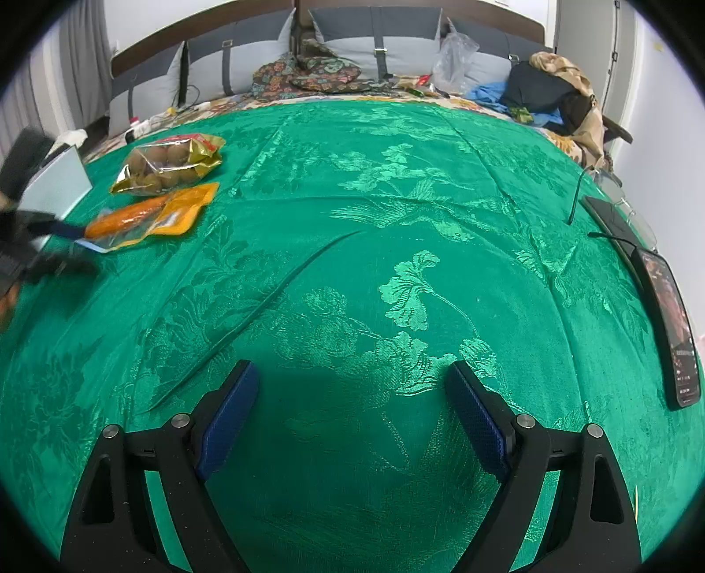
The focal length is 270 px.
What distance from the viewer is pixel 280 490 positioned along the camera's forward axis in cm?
8.8

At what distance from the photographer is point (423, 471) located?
92 millimetres

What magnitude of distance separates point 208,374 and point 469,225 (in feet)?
0.641

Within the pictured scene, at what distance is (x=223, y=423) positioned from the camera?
0.074 m

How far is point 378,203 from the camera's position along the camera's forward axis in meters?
0.199

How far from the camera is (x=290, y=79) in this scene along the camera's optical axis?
80.2 centimetres

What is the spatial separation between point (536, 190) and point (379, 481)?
29.9 cm

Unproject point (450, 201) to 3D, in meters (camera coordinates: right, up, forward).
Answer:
(0.082, 0.074, 0.203)

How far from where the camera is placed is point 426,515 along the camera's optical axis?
8.0cm

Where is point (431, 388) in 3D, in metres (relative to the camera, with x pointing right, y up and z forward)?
(0.037, -0.044, 0.116)

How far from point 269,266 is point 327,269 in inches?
1.42

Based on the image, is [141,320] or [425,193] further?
[425,193]

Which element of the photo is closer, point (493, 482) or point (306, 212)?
point (493, 482)

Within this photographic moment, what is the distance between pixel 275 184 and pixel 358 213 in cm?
8.7

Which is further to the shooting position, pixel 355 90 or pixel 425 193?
pixel 355 90

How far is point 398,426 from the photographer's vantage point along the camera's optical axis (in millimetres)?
106

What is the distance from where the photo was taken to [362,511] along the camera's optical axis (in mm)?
83

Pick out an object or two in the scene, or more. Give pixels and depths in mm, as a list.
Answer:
- bedspread [397,199]: 204 mm
- orange sausage pack [150,216]: 196 mm
